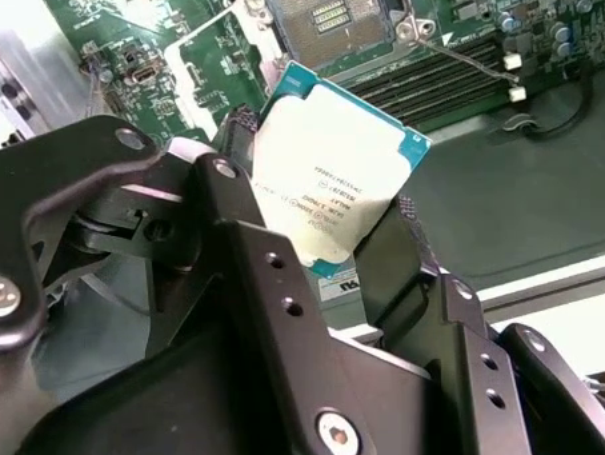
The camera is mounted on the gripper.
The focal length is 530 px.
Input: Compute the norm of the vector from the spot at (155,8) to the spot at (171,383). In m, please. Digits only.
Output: 0.265
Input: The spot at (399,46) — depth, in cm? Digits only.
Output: 30.0
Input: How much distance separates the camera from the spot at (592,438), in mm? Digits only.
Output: 100
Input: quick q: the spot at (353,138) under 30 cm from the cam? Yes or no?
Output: yes
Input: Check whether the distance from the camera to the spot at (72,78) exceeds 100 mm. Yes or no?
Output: yes
